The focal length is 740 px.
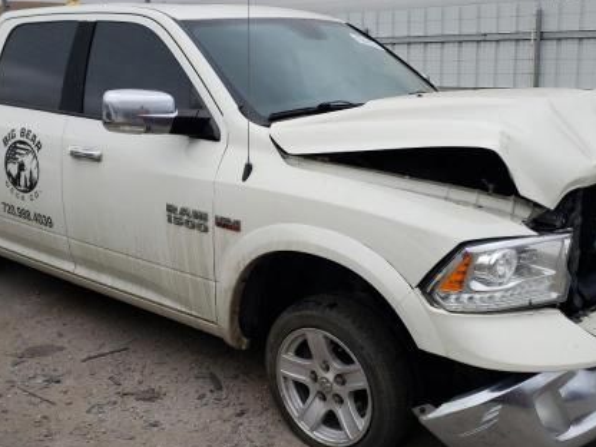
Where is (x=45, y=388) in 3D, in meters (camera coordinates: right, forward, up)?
(-1.31, 3.82, -0.85)

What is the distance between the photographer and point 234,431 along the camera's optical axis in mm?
3383

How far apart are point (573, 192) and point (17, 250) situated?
330 cm

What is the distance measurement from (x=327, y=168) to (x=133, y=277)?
1.35 metres

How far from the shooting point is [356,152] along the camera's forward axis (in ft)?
9.45

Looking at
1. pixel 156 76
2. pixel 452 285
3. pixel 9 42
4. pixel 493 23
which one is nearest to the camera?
pixel 452 285

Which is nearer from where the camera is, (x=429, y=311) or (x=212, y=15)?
(x=429, y=311)

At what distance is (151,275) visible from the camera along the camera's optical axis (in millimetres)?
3660

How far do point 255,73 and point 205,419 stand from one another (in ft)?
5.43

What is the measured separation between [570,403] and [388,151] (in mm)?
1097

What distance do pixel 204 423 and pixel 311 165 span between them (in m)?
1.35

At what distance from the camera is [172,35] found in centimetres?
357

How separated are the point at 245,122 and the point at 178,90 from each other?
1.69ft

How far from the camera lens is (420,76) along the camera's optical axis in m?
4.43

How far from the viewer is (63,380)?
3911 millimetres

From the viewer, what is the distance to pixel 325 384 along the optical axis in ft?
10.1

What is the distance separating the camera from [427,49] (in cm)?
1101

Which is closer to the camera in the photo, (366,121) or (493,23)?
(366,121)

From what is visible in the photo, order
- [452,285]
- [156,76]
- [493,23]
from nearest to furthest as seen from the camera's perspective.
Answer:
1. [452,285]
2. [156,76]
3. [493,23]

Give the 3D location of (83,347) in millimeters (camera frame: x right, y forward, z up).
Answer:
(-1246, 4299, -720)

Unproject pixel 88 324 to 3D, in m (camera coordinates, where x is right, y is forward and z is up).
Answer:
(-1.31, 4.62, -0.63)

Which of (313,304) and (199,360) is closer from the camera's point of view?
(313,304)

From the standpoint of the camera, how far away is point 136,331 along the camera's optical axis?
14.7 ft
